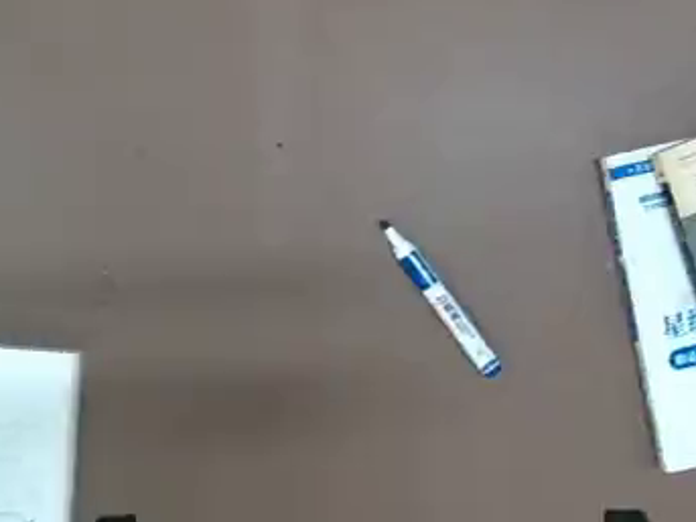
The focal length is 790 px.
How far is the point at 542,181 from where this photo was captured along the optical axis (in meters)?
0.558

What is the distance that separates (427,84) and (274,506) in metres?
0.326

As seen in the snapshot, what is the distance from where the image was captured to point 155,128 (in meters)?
0.565

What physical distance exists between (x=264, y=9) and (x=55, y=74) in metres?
0.152

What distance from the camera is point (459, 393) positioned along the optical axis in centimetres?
57.3

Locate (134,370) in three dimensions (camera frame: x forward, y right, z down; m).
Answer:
(0.580, -0.151, 0.078)

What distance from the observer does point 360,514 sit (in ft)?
1.915

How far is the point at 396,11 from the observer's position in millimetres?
551

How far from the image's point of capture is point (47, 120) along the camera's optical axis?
56.7 cm

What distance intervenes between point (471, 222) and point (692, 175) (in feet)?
0.521

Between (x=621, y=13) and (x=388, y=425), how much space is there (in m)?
0.343

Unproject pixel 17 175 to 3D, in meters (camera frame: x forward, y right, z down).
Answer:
(0.571, -0.230, -0.060)

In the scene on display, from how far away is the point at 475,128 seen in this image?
55.6 centimetres

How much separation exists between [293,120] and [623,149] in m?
0.239

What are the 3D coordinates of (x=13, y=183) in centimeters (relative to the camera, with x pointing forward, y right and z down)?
(57.2, -23.3, -5.4)

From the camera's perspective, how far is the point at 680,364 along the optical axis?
1.825 feet

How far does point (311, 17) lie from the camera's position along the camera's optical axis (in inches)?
21.82

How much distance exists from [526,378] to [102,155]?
0.343 meters
